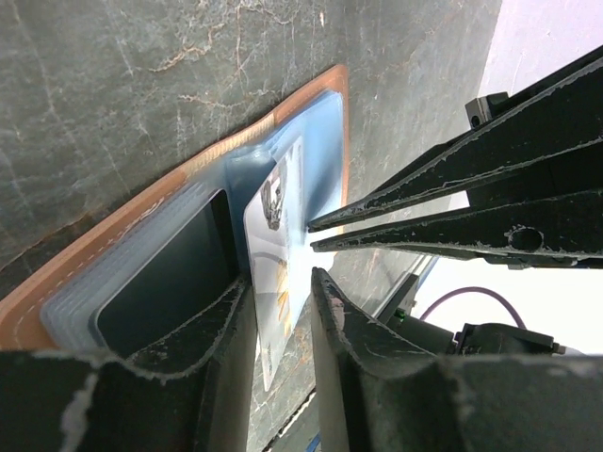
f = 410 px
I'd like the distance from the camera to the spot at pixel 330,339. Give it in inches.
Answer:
3.3 in.
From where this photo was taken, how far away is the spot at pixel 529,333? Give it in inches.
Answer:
14.2 in.
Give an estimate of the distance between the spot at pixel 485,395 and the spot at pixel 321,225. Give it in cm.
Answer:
13.8 cm.
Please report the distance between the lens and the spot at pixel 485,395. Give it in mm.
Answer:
32 mm.
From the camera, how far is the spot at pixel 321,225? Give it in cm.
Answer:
16.9 cm.
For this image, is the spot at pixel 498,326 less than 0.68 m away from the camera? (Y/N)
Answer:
Y.
